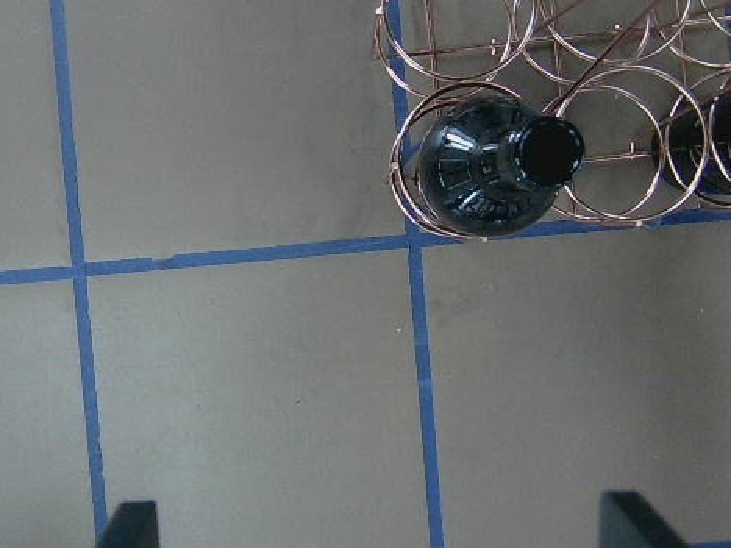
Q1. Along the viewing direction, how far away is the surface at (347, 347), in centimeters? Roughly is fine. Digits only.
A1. 52

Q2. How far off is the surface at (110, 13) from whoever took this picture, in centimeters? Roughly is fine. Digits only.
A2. 50

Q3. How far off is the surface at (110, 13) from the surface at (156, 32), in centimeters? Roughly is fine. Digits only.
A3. 4

